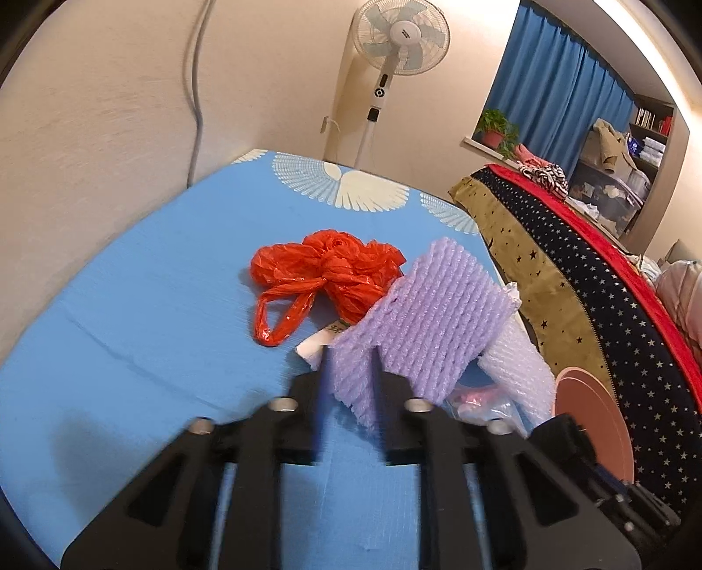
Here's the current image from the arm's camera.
At what distance from the camera does the spot at (x=352, y=348) appear, in mm? Tell me briefly.
Roughly 157 mm.

Can you see whether the spot at (x=398, y=272) or the spot at (x=352, y=65) is farther from the camera? Tell me briefly.
The spot at (x=352, y=65) is deeper.

Estimate depth: the blue mat @ (x=154, y=316). Give it in mm. Tell me briefly.
It's 165 mm away.

Is the spot at (x=296, y=64) located more distant from the camera compared to the crumpled orange plastic bag @ (x=325, y=272)? True or false?
true

does the camera sit more than 960 mm from the spot at (x=273, y=184)
True or false?
false

Kindly provide the distance between the crumpled orange plastic bag @ (x=325, y=272) and the blue mat @ (x=154, y=316). Give it in mm. Tell me briefly.
It comes to 139 mm.

